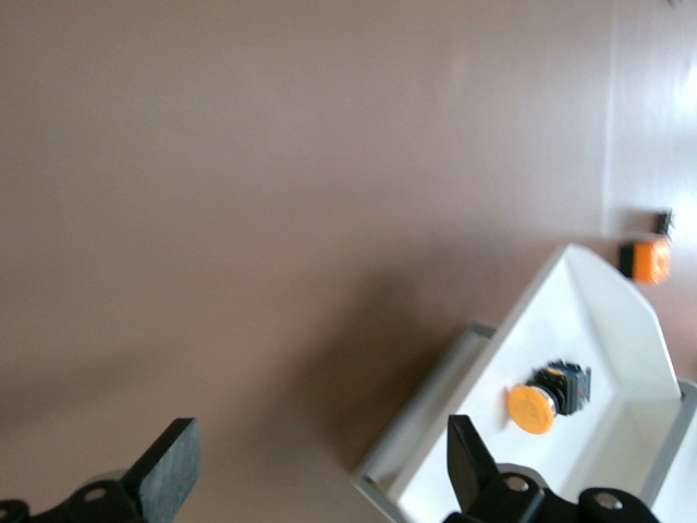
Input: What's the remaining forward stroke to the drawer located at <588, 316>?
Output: about 32 centimetres
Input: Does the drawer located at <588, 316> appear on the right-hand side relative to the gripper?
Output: yes
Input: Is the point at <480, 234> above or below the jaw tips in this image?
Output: above
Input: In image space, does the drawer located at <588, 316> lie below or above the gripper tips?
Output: above
